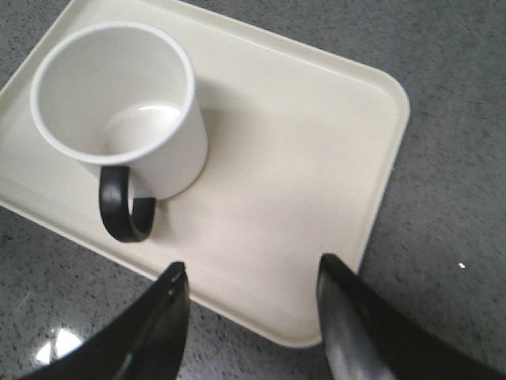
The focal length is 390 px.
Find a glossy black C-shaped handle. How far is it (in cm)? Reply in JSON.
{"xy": [125, 227], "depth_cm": 22.5}
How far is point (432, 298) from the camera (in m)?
0.266
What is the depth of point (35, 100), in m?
0.219
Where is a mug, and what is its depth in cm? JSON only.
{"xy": [113, 102], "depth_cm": 28.8}
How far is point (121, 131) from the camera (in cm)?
30.8
